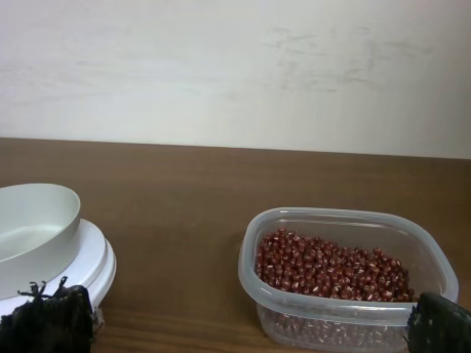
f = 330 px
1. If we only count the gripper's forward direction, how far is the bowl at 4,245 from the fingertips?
It's 18.7 cm.
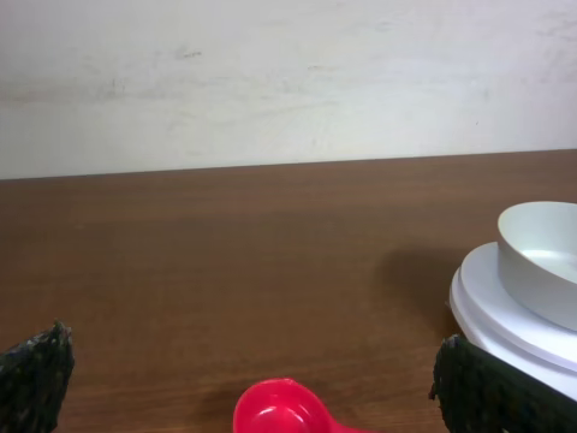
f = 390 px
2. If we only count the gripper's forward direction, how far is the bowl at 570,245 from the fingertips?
It's 21.0 cm.
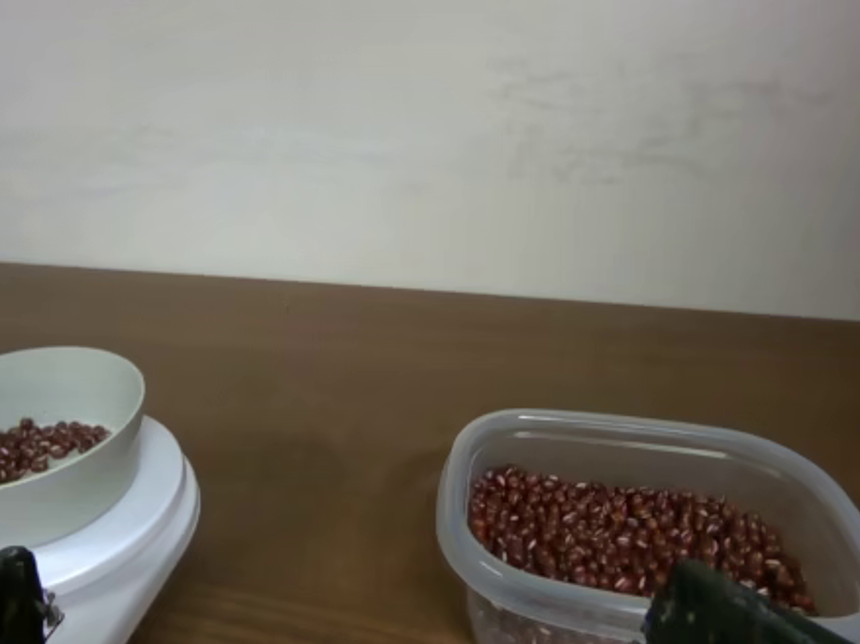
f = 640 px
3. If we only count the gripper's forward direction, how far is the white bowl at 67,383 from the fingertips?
It's 23.7 cm.
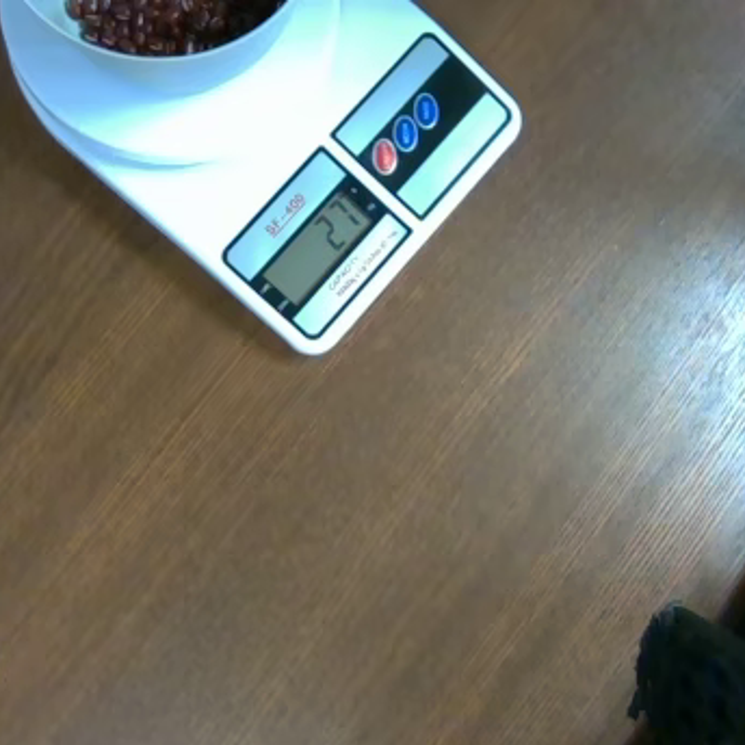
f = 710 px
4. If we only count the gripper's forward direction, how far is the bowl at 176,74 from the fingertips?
It's 21.8 cm.
